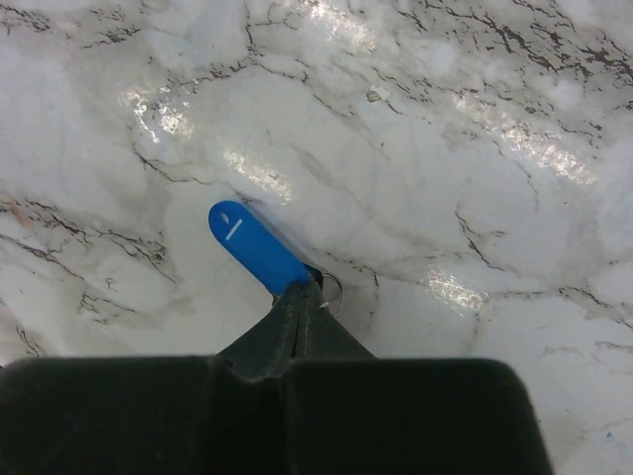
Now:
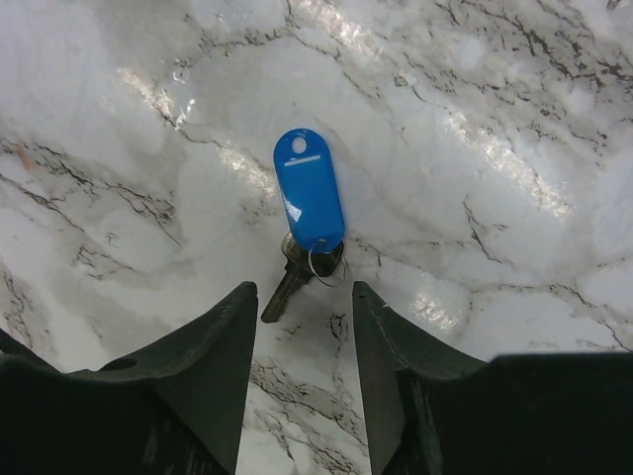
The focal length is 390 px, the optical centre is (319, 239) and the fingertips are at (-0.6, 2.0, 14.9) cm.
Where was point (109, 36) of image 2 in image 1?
[79, 88]
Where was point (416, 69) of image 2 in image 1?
[388, 82]
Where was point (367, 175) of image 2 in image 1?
[352, 196]
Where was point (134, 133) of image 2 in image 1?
[117, 179]
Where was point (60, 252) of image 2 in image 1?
[65, 301]
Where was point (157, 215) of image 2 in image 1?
[150, 256]
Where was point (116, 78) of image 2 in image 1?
[92, 128]
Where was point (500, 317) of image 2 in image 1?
[510, 325]
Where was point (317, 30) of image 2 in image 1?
[281, 55]
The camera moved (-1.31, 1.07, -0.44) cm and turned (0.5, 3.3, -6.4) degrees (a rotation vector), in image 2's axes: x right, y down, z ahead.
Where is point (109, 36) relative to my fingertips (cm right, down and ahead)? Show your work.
Match in image 1: (79, 88)
Lens distortion: small
With the camera's turn undone = (79, 88) rotated by (-0.5, -3.3, 6.4) degrees = (67, 58)
Parallax in x = 67 - 109 = -42 px
Pixels from centre = 67 - 319 = -252 px
Depth = (focal length * move right - pixels from centre * move ahead) / parallax = (390 * (-1.31) - (-252) * (-0.44)) / (-42) = (-510.9 - 110.88) / (-42) = -621.78 / (-42) = 14.8 cm
Right of the camera: about -8.1 cm
Down from the camera: about -7.8 cm
From the fingertips = (right, down, depth) - fingertips = (-8.1, -7.8, 14.8) - (-0.6, 2.0, 14.9) = (-7.5, -9.8, -0.1) cm
Between the fingers? no
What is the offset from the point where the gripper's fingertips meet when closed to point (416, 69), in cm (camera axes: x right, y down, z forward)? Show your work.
Match in image 1: (388, 82)
Lens distortion: small
With the camera's turn undone = (388, 82) rotated by (-0.5, -3.3, 6.4) degrees = (381, 95)
Parallax in x = 381 - 416 = -35 px
Pixels from centre = 381 - 319 = 62 px
Depth = (focal length * move right - pixels from centre * move ahead) / parallax = (390 * (-1.31) - 62 * (-0.44)) / (-35) = (-510.9 - (-27.28)) / (-35) = -483.62 / (-35) = 13.8 cm
Right of the camera = (x - centre x) * depth / focal length = (416 - 319) * 13.8 / 390 = 3.4 cm
Down from the camera = (y - centre y) * depth / focal length = (69 - 239) * 13.8 / 390 = -6.0 cm
From the fingertips = (right, down, depth) - fingertips = (3.4, -6.0, 13.8) - (-0.6, 2.0, 14.9) = (4.0, -8.0, -1.1) cm
Between the fingers? no
